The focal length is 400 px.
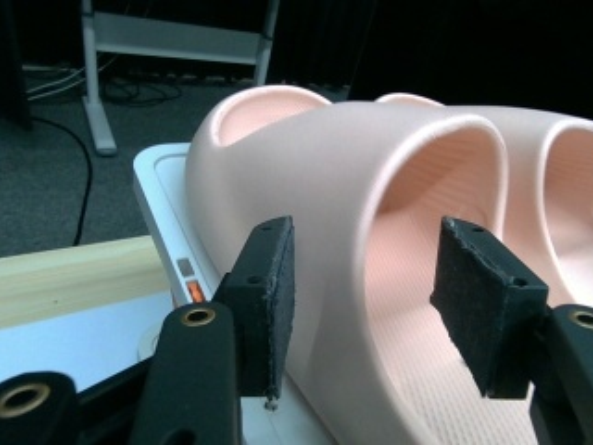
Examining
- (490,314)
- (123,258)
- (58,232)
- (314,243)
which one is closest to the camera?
(490,314)

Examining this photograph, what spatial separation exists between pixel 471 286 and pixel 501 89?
1.50m

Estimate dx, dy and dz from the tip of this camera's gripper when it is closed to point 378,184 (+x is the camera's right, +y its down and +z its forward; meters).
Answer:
(0.003, -0.018, -0.003)

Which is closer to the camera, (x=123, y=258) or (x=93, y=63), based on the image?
(x=123, y=258)

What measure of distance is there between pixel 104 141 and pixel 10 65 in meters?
0.38

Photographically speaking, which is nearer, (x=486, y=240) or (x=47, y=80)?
(x=486, y=240)

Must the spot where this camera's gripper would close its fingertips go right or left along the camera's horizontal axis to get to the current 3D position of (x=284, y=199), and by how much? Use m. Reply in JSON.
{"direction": "left", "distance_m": 0.023}

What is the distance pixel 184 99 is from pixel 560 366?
219.9 centimetres

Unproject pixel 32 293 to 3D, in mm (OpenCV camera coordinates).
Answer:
(-219, 60, 354)

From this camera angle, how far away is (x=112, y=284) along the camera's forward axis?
1.239 ft

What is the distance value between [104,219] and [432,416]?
140.8cm

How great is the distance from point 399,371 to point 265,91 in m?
0.15

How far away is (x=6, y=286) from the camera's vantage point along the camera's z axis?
35.4 cm

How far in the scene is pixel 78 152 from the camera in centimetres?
156.5

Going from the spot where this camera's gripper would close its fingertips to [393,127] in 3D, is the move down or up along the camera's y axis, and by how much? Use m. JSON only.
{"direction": "up", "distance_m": 0.037}

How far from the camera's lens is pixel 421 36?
4.739 feet

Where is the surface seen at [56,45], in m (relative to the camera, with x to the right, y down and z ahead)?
(-1.043, -0.774, 1.847)

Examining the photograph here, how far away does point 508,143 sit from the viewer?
16.4 cm

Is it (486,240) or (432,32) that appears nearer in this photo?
(486,240)

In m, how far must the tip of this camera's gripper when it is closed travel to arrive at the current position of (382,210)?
0.09

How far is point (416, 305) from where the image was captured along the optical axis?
0.14 metres

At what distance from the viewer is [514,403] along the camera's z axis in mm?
92

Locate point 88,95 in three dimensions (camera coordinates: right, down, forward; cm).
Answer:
(-86.7, -53.2, 175.9)

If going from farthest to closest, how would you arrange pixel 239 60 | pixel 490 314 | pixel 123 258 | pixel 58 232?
pixel 239 60, pixel 58 232, pixel 123 258, pixel 490 314

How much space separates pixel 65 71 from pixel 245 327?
2.25 meters

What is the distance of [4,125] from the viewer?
158.8 centimetres

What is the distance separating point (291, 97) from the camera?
0.704 feet
